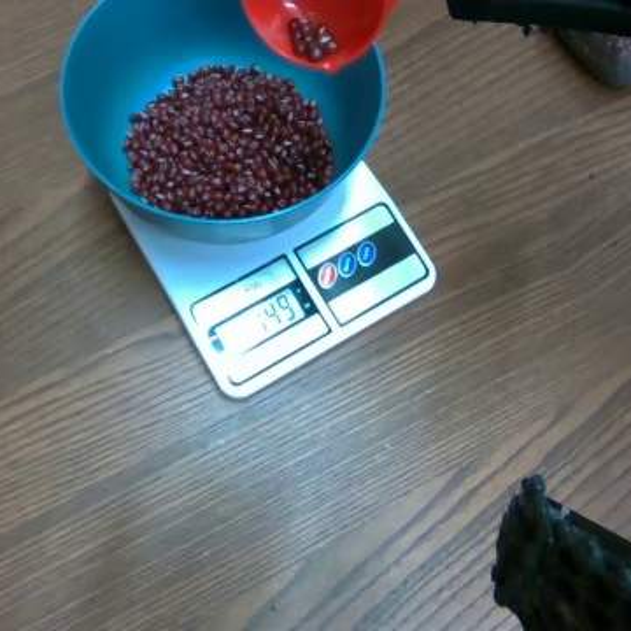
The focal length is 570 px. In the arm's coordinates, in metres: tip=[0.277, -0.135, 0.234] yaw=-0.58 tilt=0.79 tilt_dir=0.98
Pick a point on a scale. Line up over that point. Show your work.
Scale: pixel (381, 263)
Where the gripper would land: (235, 517)
Error right in the picture ~ 0.089 m
Error up in the picture ~ 0.149 m
Picture right, in the arm's axes = (cos(yaw), sin(yaw)) = (cos(-0.58), sin(-0.58)) = (0.836, -0.548)
Picture up, in the arm's axes = (-sin(yaw), cos(yaw)) = (0.548, 0.836)
Move = error right * picture right + error up * picture up = 0.089 * (0.836, -0.548) + 0.149 * (0.548, 0.836) = (0.156, 0.076) m
New position = tip + move = (0.277, -0.135) + (0.156, 0.076) = (0.433, -0.059) m
Length of the move = sqrt(0.156**2 + 0.076**2) = 0.174 m
Lined up already (within 0.02 m)? 0.174 >= 0.02, so no
